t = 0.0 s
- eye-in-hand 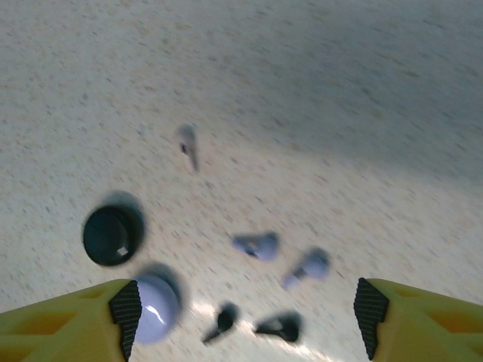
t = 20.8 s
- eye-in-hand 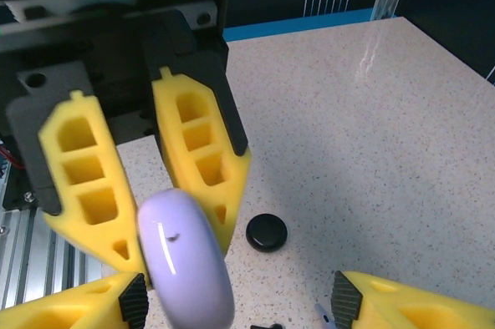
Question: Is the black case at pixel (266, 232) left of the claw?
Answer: no

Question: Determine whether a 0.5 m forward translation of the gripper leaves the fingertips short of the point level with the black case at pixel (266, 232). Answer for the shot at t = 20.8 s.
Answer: no

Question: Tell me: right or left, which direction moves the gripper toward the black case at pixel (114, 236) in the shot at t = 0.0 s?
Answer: left

